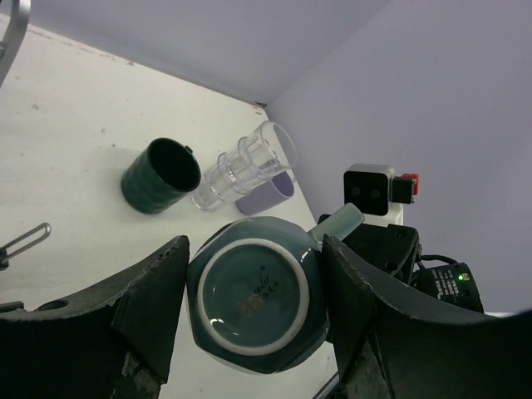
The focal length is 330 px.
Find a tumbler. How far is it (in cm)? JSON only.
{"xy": [242, 170], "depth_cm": 50.7}
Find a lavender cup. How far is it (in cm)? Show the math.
Pixel: (266, 195)
Edges: (241, 212), (292, 180)
Apparent span = √((292 − 241)² + (212 − 180)²) = 60 px
Actual span ≈ 12.2 cm
Distance from the camera = focal length × actual span ÷ apparent span = 330 × 12.2 ÷ 60 = 67.1 cm
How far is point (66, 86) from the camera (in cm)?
48.5
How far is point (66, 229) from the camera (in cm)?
38.9
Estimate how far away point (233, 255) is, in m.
0.122
